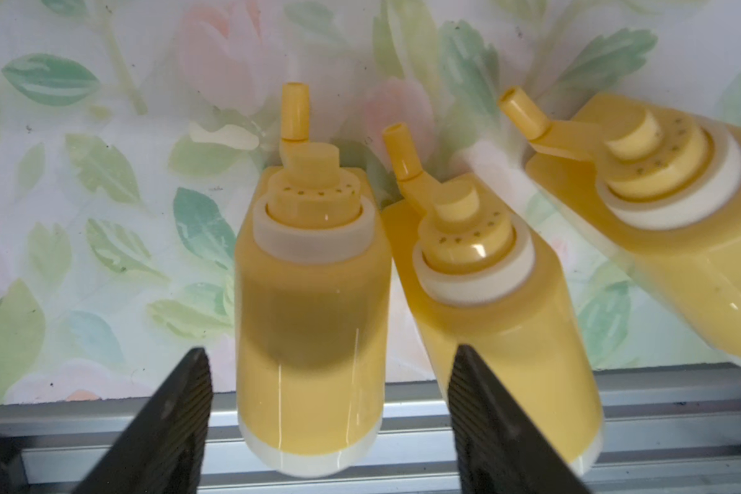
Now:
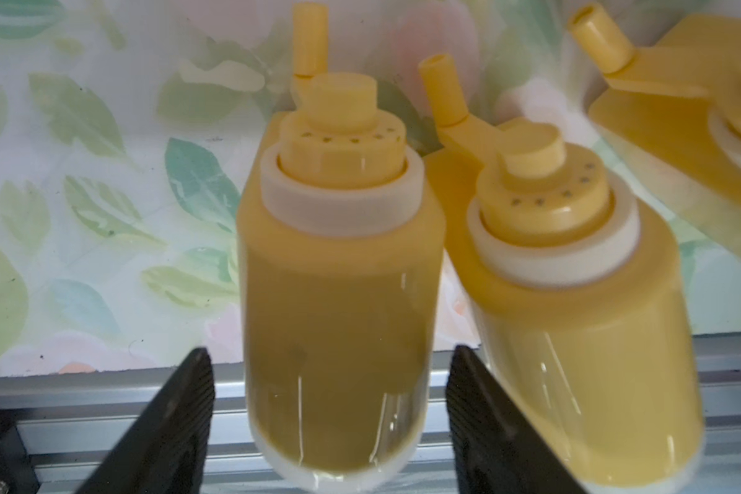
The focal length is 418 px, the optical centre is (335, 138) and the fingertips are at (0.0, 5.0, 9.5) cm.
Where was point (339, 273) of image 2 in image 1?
[309, 290]
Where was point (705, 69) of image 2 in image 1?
[590, 140]
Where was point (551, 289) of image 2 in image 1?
[468, 305]
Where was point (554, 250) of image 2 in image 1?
[469, 275]
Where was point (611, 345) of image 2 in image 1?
[513, 347]
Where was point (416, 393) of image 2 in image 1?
[374, 392]
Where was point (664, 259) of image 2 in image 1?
[551, 281]
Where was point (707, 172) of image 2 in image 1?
[600, 220]
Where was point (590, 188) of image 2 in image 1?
[494, 230]
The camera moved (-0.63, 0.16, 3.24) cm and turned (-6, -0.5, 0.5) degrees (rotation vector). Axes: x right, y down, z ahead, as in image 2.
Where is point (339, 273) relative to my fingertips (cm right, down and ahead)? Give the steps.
In image 1: (309, 290)
Lens distortion: small, but non-square pixels can throw off triangulation
Depth by eye ~ 7.5 cm
Right of the camera = (x - centre x) * depth / focal length = (339 - 335) * 7.5 / 418 = 0.1 cm
Down from the camera = (y - centre y) * depth / focal length = (273 - 138) * 7.5 / 418 = 2.4 cm
From the fingertips = (right, down, depth) - fingertips = (0.1, 2.4, 7.5) - (0.0, 5.0, 9.5) = (0.1, -2.6, -2.0) cm
Would closing now pinch that exact spot? no
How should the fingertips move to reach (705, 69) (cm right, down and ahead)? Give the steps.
In image 1: (590, 140)
Lens distortion: small
With the camera's turn undone = (590, 140) rotated by (6, 0.5, -0.5) degrees = (596, 94)
Disparity in x = 596 - 705 = -109 px
Pixels from centre = 596 - 335 = 261 px
Depth = (focal length * move right - pixels from centre * move ahead) / disparity = (418 * (-0.63) - 261 * 3.24) / (-109) = (-263.34 - 845.64) / (-109) = -1108.98 / (-109) = 10.2 cm
Right of the camera = (x - centre x) * depth / focal length = (705 - 335) * 10.2 / 418 = 9.0 cm
Down from the camera = (y - centre y) * depth / focal length = (69 - 138) * 10.2 / 418 = -1.7 cm
From the fingertips = (right, down, depth) - fingertips = (9.0, -1.7, 10.2) - (0.0, 5.0, 9.5) = (9.0, -6.7, 0.7) cm
Would closing now pinch that exact spot? no
